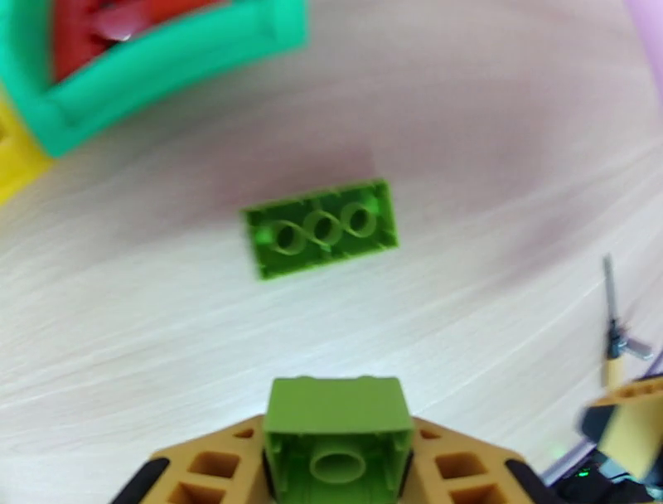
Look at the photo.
Please report the distance between the lens and the spot at pixel (98, 399). In centimeters, please. Digits only.
=> 15.2
The spot at pixel (564, 335) — depth (centimeters)? Digits only.
=> 22.4
From where this photo was taken, how far away is the spot at pixel (344, 101) (centimeters)? Digits only.
=> 15.8
Please report the distance between the lens and the spot at pixel (467, 341). In centimeters, please. Digits only.
=> 19.8
Checking: how far is the spot at pixel (157, 47) from my camera right now (centimeters)? Digits only.
=> 9.6
In three-dimensional space, how far apart are the spot at pixel (564, 335) and the spot at pixel (209, 131) (centimeters)? Digits only.
=> 27.9
